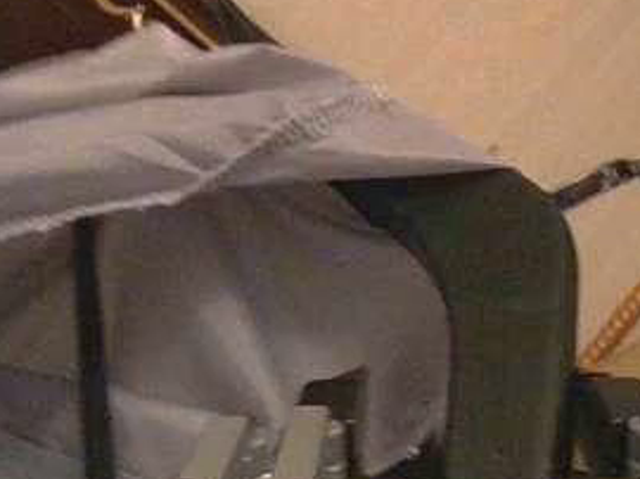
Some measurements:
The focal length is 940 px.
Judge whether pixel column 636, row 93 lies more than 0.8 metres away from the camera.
yes
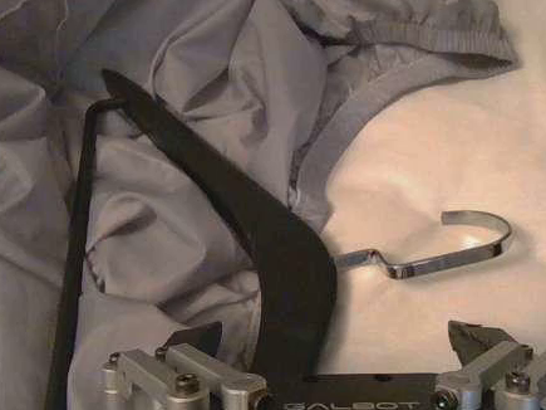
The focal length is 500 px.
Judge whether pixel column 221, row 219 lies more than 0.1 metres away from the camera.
yes
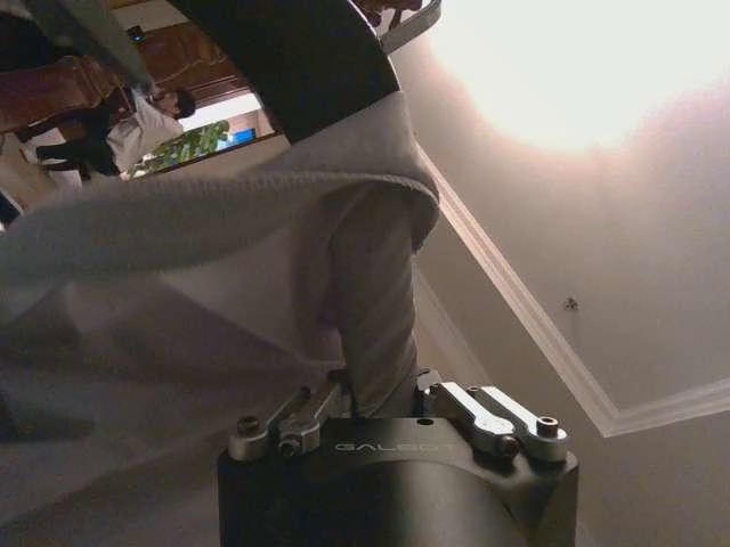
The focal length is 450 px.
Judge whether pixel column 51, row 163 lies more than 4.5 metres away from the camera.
no
